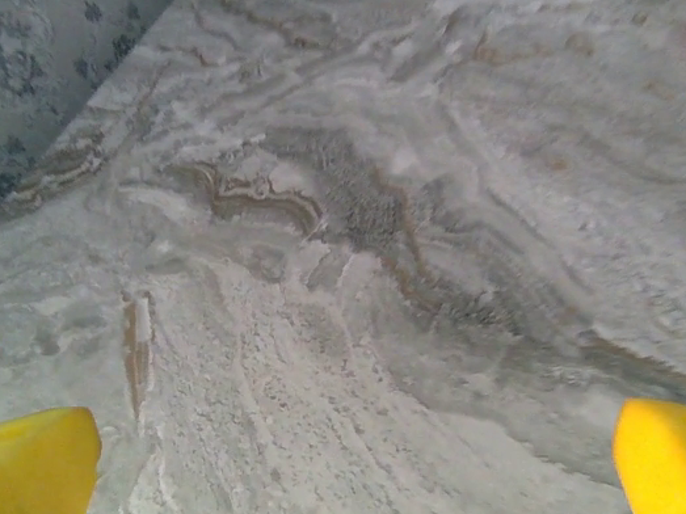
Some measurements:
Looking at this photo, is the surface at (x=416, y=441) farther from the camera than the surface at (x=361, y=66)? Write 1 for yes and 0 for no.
0

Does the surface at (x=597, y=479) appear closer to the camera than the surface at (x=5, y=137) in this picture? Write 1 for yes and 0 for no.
1

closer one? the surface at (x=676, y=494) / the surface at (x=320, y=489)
The surface at (x=676, y=494)

